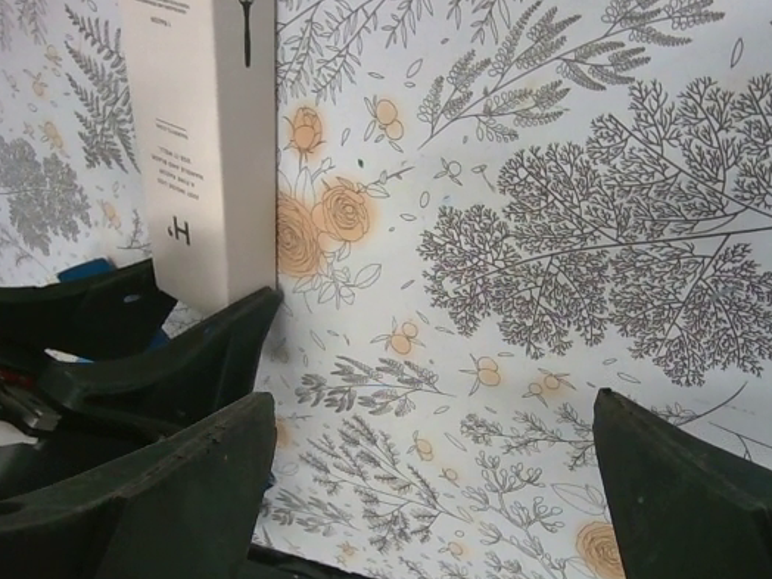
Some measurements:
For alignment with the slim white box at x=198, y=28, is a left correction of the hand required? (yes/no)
yes
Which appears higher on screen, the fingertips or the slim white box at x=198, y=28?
the slim white box at x=198, y=28
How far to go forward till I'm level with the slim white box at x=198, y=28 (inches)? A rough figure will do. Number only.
6
